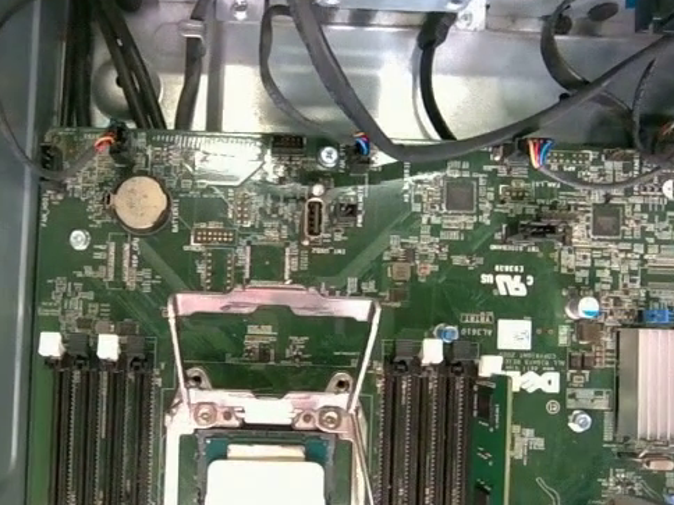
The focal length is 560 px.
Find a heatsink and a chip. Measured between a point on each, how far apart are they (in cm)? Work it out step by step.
Heatsink: pixel (664, 390), depth ≈ 20.3 cm
Chip: pixel (460, 195), depth ≈ 21.4 cm
Offset across the image ≈ 10.4 cm
Depth offset = 21.4 − 20.3 = 1.1 cm
Total distance = √(offset across the image² + depth offset²) = √(10.4² + 1.1²) = 10.5 cm
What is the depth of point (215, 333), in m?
0.211
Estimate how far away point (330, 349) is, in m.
0.212
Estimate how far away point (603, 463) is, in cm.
21.1
